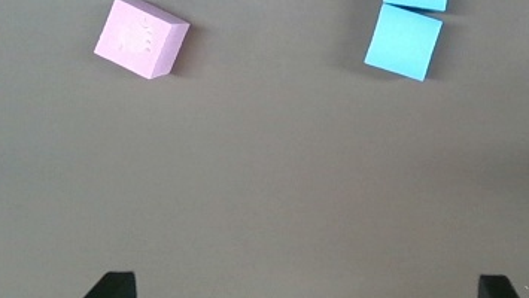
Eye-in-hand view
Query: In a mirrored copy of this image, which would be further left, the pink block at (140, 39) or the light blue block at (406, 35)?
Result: The light blue block
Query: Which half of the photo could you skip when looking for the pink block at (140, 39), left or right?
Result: Right
